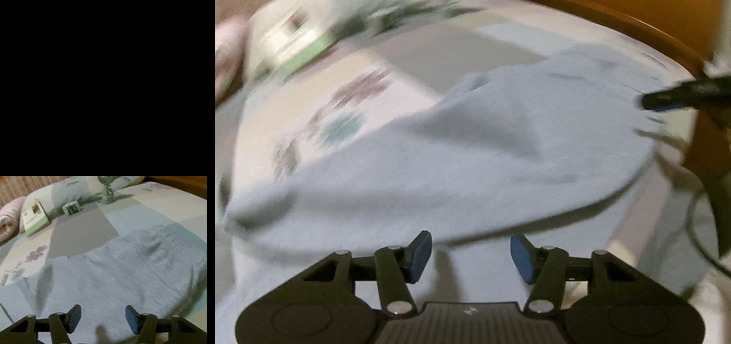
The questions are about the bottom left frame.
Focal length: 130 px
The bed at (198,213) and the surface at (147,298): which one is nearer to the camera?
the surface at (147,298)

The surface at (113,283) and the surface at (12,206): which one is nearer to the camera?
the surface at (113,283)

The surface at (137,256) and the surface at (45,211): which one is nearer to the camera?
the surface at (137,256)

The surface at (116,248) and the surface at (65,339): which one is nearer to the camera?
the surface at (65,339)

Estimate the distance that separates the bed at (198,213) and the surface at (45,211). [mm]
791 mm

